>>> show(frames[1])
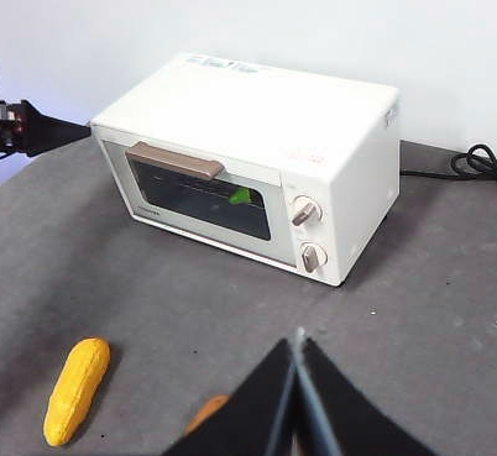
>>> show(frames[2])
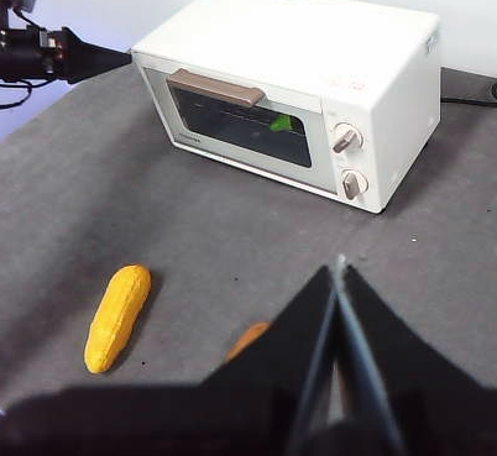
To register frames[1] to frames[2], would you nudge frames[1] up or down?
Up.
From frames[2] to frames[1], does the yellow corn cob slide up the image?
No.
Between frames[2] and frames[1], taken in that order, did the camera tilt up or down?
Up.
